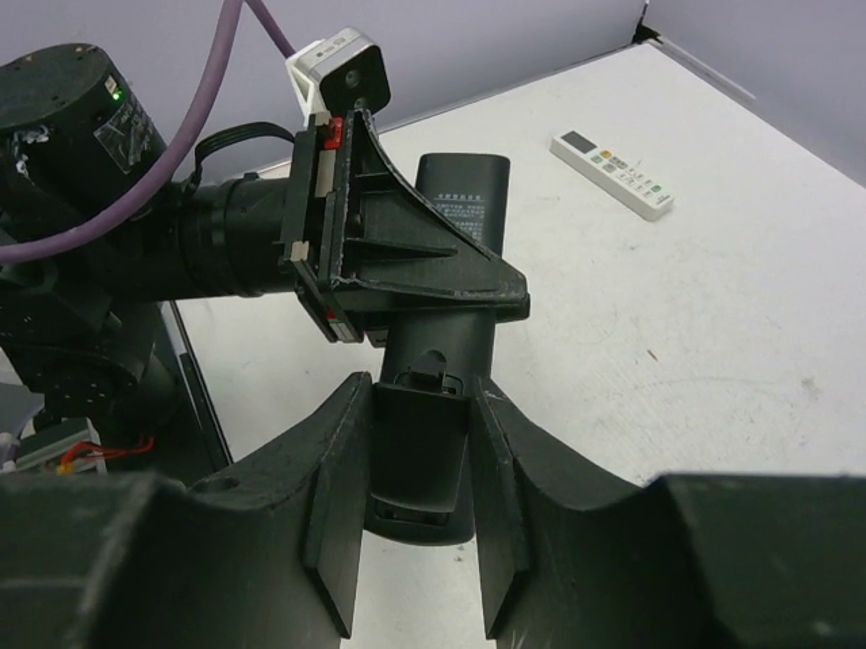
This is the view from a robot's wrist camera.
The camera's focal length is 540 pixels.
**Width of the remote near [620, 179] greater than 80 mm? Reply YES or NO.**
NO

